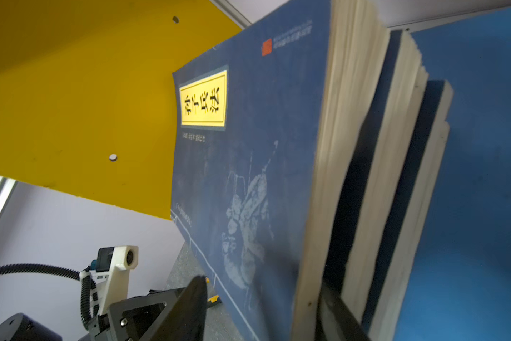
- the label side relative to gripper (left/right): Left
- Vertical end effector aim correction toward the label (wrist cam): Up
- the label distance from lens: 16cm
